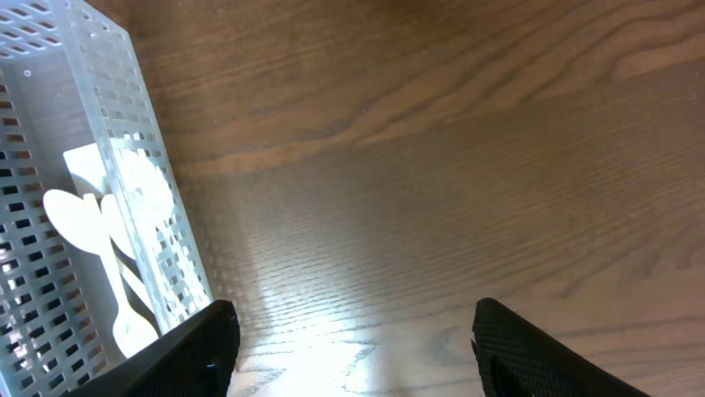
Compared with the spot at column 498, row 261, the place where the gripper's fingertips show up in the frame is lower.
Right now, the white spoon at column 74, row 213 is 12 inches from the gripper tips.
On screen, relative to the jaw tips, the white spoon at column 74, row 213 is higher.
